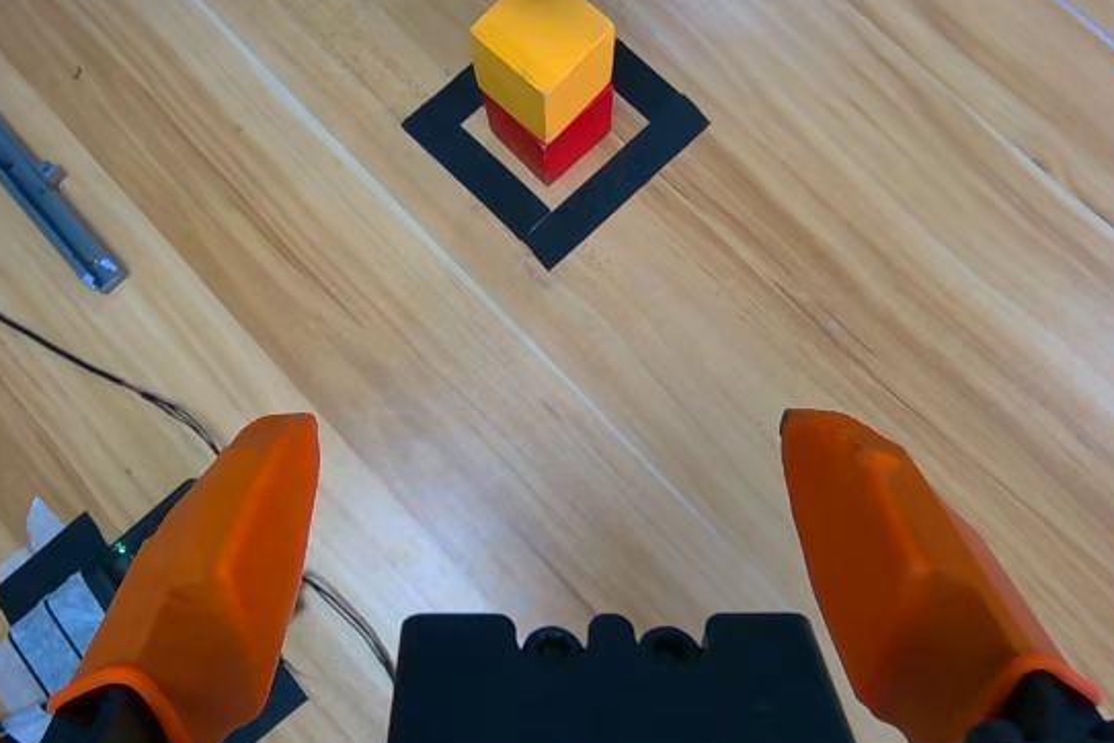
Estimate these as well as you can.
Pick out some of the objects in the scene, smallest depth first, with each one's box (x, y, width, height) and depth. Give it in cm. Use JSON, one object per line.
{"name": "red cube", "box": [484, 84, 131, 101], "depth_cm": 34.9}
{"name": "black square tape outline", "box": [402, 41, 308, 228], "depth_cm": 37.1}

